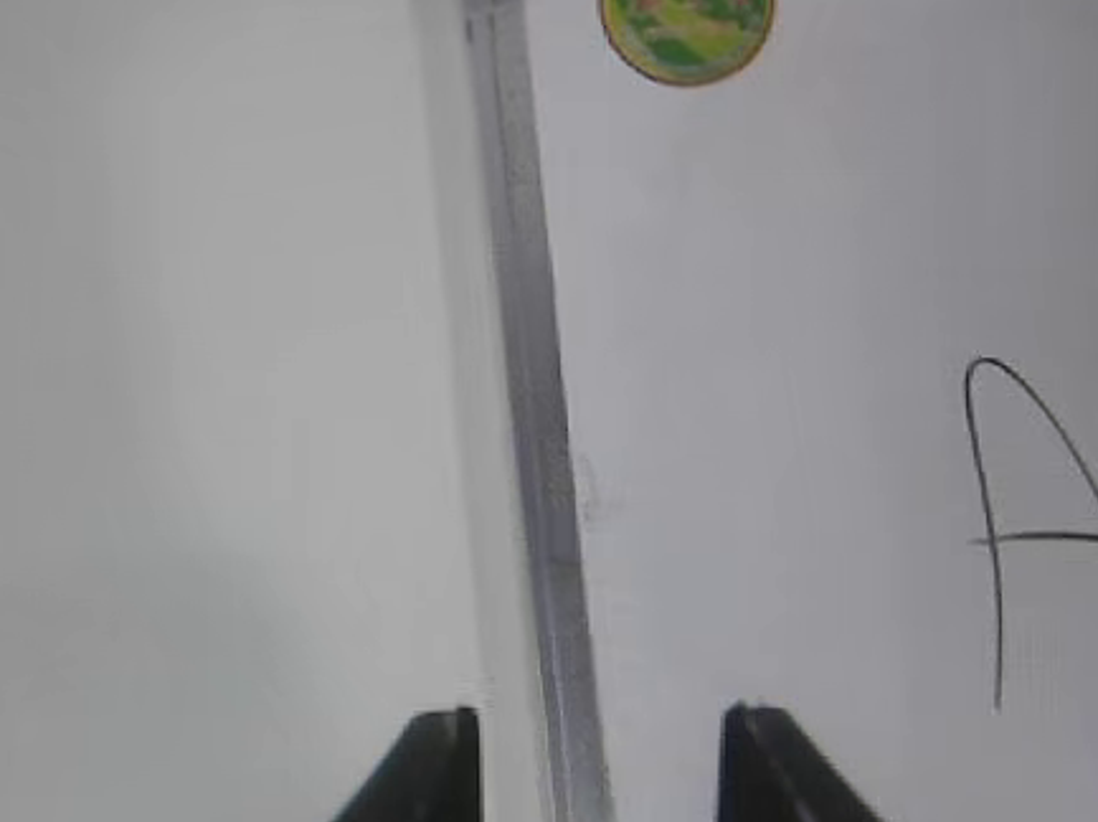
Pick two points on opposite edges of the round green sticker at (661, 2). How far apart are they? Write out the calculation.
True span: about 5.5 cm
Opposite edges: (599, 2), (774, 2)
Span in pixels = 774 - 599 = 175 px
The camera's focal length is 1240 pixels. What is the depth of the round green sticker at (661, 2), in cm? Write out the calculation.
Distance = focal length * true span / span in pixels = 1240 * 5.5 / 175 = 39.0 cm
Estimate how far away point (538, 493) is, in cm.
37.9
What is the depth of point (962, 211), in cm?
39.0
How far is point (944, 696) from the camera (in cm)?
37.8
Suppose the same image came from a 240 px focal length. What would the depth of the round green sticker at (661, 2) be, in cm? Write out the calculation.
Distance = focal length * true span / span in pixels = 240 * 5.5 / 175 = 7.5 cm
